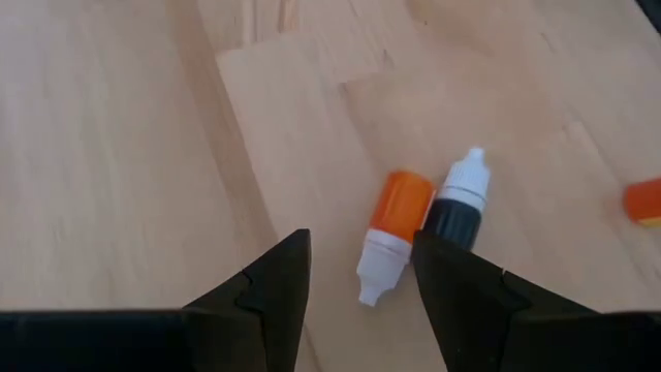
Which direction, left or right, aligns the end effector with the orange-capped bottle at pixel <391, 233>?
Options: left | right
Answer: right
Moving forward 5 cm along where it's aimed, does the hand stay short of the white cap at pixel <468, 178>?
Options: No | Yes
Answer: No
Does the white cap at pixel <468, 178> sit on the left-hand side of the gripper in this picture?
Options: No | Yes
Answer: No
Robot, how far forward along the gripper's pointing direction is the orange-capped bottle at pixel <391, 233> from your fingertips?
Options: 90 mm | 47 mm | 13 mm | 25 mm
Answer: 13 mm
